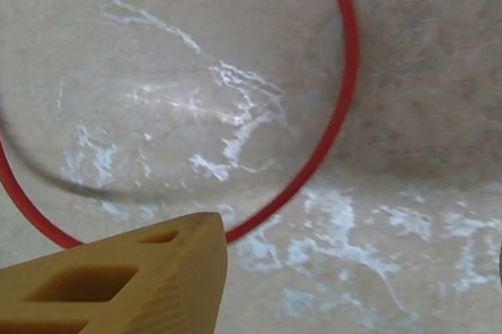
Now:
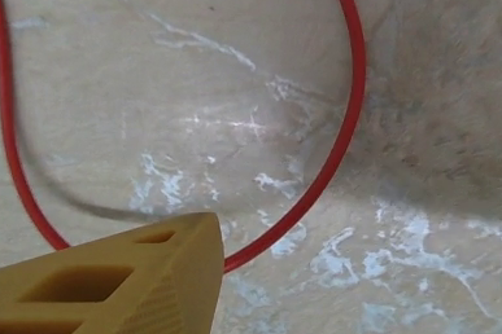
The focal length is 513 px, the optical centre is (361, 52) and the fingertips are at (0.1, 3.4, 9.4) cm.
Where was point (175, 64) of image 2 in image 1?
[120, 38]
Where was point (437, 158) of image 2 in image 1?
[369, 156]
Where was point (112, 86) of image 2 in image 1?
[51, 54]
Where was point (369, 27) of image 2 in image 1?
[315, 24]
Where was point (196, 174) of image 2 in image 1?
[130, 149]
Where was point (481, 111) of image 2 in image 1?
[414, 116]
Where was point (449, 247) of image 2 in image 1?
[371, 242]
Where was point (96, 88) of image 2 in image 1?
[35, 55]
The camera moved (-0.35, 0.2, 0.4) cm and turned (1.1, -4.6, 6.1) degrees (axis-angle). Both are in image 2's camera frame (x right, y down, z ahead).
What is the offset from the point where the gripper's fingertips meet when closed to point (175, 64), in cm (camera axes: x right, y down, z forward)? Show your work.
In image 1: (120, 38)
Lens distortion: small
Corrected for the turn = (120, 38) rotated by (-1.1, 4.6, -6.1) degrees = (169, 71)
Parallax in y = 71 − 64 = 7 px, too small to triangulate
Depth ≈ 13.2 cm
Right of the camera = (x − centre x) × depth ÷ focal length = (175 − 361) × 13.2 ÷ 513 = -4.8 cm
Down from the camera = (y − centre y) × depth ÷ focal length = (64 − 52) × 13.2 ÷ 513 = 0.3 cm
Offset = (right, down, depth) − fingertips = (-4.8, 0.3, 13.2) − (0.1, 3.4, 9.4) = (-4.9, -3.1, 3.8) cm
Would closing now pinch that exact spot? no
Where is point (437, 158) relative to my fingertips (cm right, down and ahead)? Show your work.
In image 1: (369, 156)
Lens distortion: small, but there's too little parallax to triangulate reliably
Depth ≈ 12.6 cm
Right of the camera = (x − centre x) × depth ÷ focal length = (437 − 361) × 12.6 ÷ 513 = 1.9 cm
Down from the camera = (y − centre y) × depth ÷ focal length = (158 − 52) × 12.6 ÷ 513 = 2.6 cm
Offset = (right, down, depth) − fingertips = (1.9, 2.6, 12.6) − (0.1, 3.4, 9.4) = (1.8, -0.8, 3.2) cm
Would closing now pinch that exact spot? no
